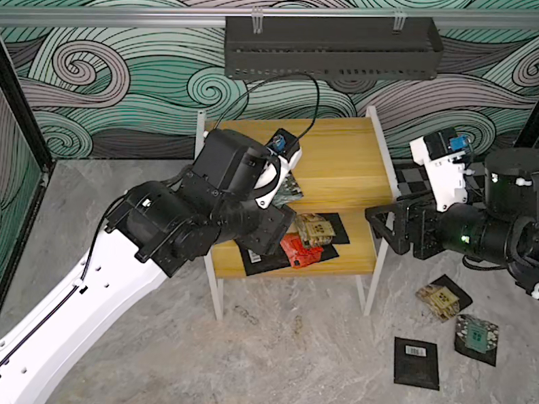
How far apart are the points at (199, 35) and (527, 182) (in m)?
0.751
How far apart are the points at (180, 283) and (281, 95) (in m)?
0.482
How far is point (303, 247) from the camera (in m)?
0.863
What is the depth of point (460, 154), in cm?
57.0
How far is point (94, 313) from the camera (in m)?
0.428
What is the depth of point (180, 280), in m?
1.021
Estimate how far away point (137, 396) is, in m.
0.864
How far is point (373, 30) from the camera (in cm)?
97.5
